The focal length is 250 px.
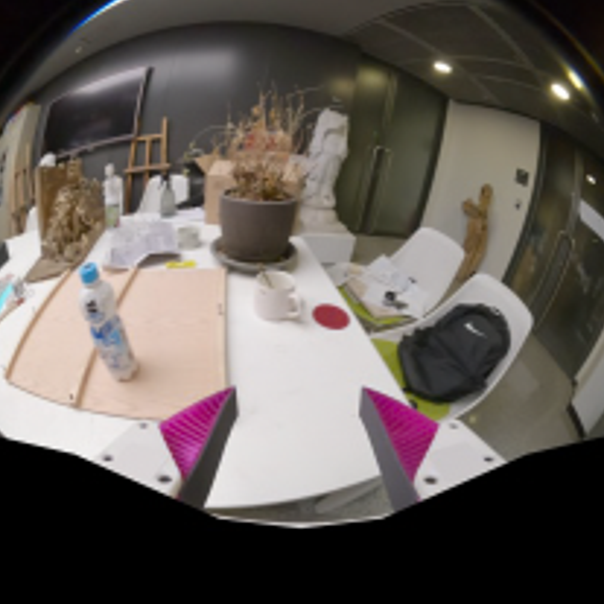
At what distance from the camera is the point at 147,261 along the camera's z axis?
0.681 meters

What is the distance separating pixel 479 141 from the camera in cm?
228.8

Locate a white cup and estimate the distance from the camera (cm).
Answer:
[278,296], 51.8 cm

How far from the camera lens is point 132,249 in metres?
0.719

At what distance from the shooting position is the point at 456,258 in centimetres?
112.2

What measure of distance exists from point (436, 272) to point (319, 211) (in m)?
1.513

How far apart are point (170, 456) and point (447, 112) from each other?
4623mm

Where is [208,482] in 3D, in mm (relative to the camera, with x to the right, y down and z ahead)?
(-40, 77, 82)

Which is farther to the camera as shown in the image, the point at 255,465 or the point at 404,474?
the point at 255,465

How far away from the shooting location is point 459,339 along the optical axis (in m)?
0.781

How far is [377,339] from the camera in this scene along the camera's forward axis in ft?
3.362

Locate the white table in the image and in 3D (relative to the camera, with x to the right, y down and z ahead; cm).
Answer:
(281,395), at (-3.4, 15.5, 40.2)

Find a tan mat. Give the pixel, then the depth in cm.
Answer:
(156, 337), 44.7 cm

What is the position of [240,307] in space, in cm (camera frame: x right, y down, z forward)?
(-14.1, 1.4, 57.6)

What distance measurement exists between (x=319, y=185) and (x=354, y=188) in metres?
1.070

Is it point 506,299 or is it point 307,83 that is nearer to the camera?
point 506,299

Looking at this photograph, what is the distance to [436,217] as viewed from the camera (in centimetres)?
350.3

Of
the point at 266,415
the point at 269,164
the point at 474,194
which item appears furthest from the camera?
the point at 474,194

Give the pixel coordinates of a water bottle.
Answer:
[106,331]

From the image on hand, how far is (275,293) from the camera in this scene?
515mm

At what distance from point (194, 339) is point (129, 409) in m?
0.196
